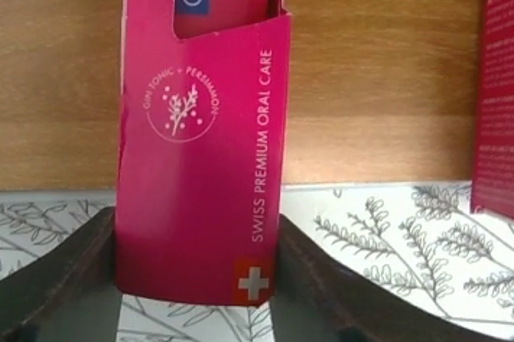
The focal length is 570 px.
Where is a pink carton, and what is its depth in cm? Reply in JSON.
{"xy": [204, 93], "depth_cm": 11.8}
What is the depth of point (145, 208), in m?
0.121
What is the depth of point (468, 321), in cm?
17.1
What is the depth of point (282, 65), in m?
0.118
